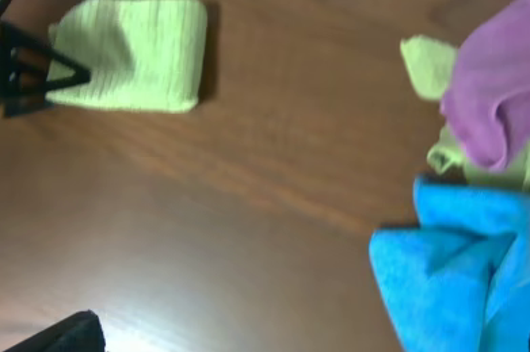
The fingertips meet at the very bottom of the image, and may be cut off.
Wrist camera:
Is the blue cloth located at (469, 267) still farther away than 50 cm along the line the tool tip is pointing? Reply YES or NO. NO
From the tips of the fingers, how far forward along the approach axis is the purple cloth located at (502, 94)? 28.9 cm
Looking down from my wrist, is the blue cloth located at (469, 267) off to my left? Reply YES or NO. NO
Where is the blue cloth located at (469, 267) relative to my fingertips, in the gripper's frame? right by 13.8 cm; down by 15.6 cm; forward by 24.8 cm
